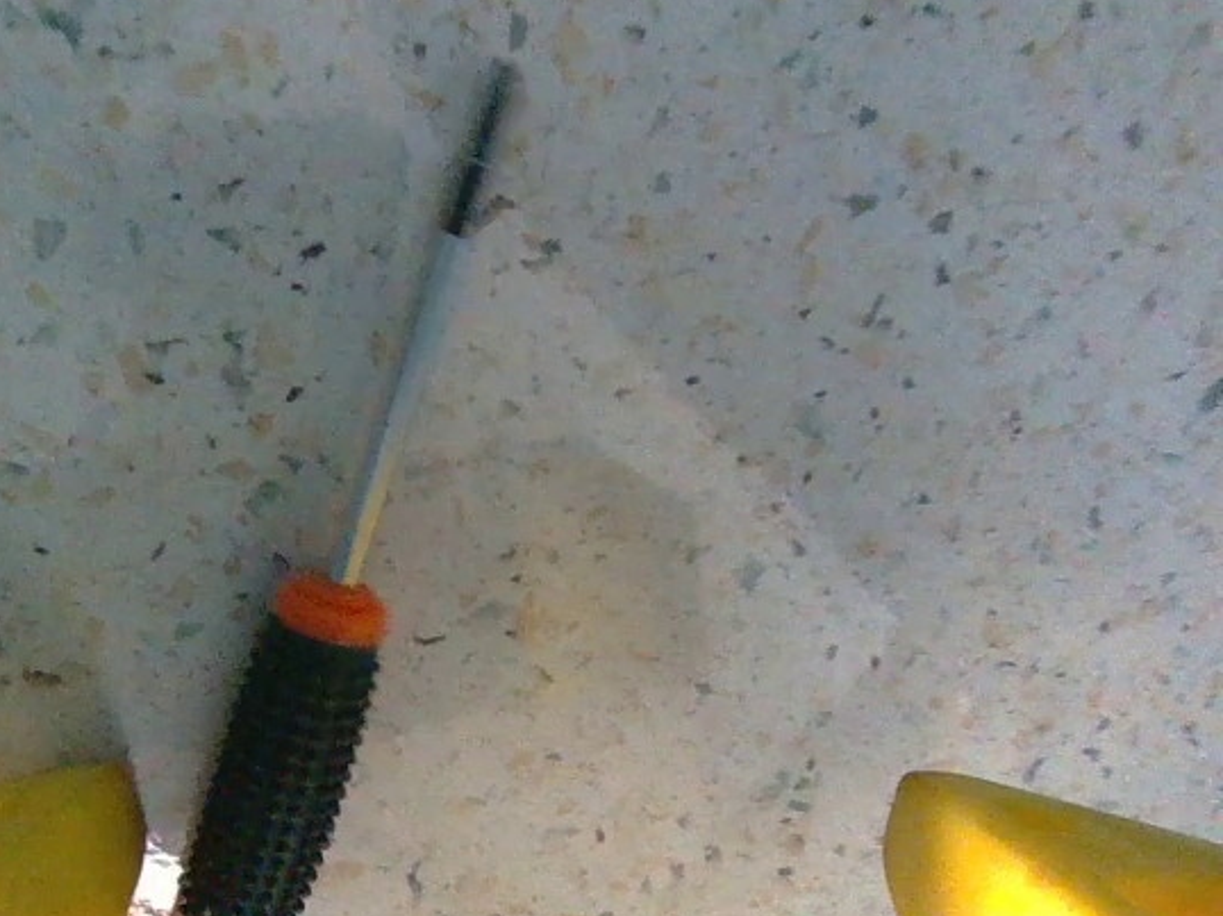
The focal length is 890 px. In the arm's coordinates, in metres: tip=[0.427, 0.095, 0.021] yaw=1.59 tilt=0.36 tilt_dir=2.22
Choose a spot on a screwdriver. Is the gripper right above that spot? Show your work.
Screwdriver: pixel (296, 726)
Where the gripper would land: (483, 766)
Offset right in the picture ~ -0.021 m
Offset up in the picture ~ 0.012 m
Picture right, in the arm's axes = (cos(yaw), sin(yaw)) = (cos(1.59), sin(1.59)) = (-0.019, 1.000)
Picture up, in the arm's axes = (-sin(yaw), cos(yaw)) = (-1.000, -0.019)
Move = offset right * picture right + offset up * picture up = -0.021 * (-0.019, 1.000) + 0.012 * (-1.000, -0.019) = (-0.012, -0.021) m
Goal = tip + move = (0.427, 0.095) + (-0.012, -0.021) = (0.415, 0.074) m
Length of the move = sqrt((-0.012)**2 + (-0.021)**2) = 0.024 m
Lined up (within 0.02 m)? 0.024 >= 0.02, so no
